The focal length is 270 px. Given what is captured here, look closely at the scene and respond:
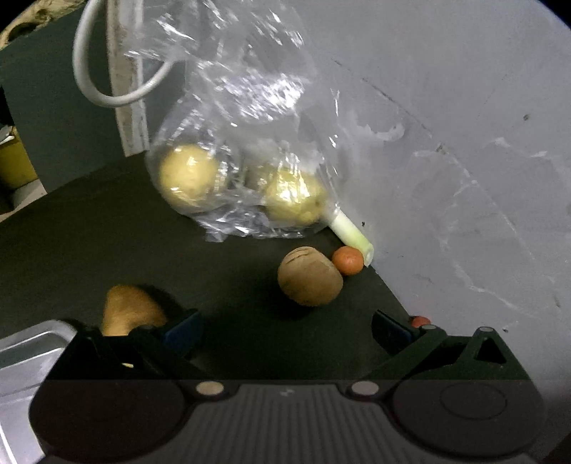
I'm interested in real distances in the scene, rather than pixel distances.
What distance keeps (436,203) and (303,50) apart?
161mm

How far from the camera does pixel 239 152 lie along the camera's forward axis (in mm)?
188

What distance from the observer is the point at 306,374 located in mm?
196

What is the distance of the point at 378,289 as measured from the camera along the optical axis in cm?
25.5

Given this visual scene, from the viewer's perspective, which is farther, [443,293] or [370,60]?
[443,293]

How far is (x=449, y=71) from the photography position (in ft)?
0.40

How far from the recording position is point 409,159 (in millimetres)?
185

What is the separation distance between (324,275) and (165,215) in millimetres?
159

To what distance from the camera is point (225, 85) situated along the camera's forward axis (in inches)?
5.97

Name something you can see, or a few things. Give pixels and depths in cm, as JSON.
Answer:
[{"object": "grey wall", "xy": [446, 125], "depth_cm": 14.7}, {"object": "kiwi", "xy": [309, 277], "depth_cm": 19.4}]

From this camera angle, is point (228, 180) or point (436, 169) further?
point (228, 180)

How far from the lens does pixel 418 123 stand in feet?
0.54

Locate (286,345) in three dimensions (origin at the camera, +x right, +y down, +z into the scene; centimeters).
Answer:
(-0.1, 8.1, 20.5)

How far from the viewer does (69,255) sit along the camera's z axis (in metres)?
0.18

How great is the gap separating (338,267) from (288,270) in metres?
0.06

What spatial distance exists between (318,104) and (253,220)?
118mm

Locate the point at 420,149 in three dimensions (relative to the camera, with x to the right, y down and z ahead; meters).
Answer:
(0.101, -0.074, 0.173)

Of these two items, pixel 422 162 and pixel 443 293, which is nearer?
pixel 422 162
